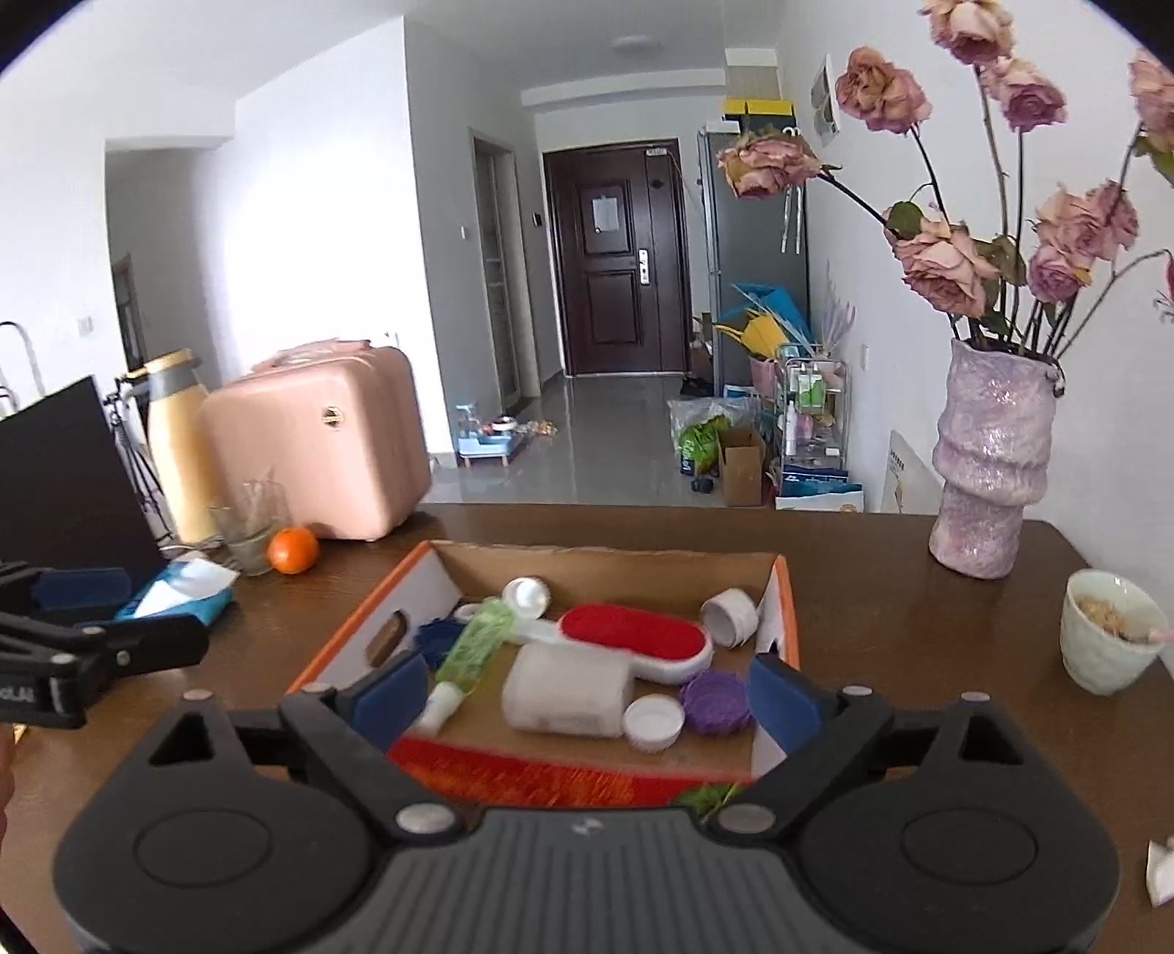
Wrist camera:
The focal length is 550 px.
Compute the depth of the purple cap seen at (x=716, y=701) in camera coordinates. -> 36.3 cm
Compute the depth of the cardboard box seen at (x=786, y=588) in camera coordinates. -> 38.9 cm
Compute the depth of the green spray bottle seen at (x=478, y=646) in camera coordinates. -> 42.0 cm
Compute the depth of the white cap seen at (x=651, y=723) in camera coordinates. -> 35.6 cm
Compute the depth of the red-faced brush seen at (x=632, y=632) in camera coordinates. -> 42.4 cm
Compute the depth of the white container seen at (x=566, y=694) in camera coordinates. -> 35.8 cm
